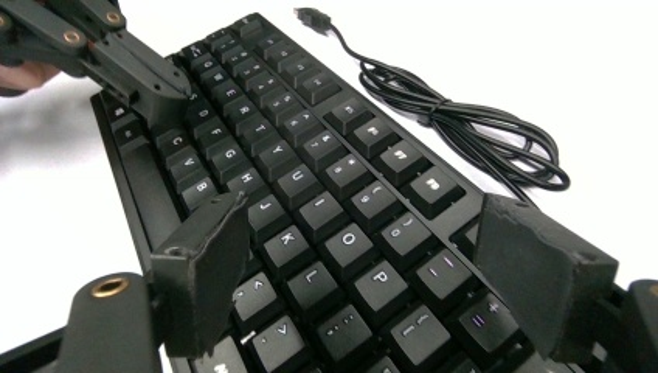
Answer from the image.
What's the depth to pixel (x=194, y=319) in centimeters? Answer in a sentence.

The distance from the camera to pixel (x=194, y=319) comes out to 6.1 cm.

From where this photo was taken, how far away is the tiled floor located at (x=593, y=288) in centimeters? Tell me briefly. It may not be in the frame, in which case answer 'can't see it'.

can't see it

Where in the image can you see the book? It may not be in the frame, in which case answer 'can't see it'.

can't see it

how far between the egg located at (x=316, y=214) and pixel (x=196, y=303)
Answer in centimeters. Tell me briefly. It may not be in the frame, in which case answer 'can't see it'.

can't see it

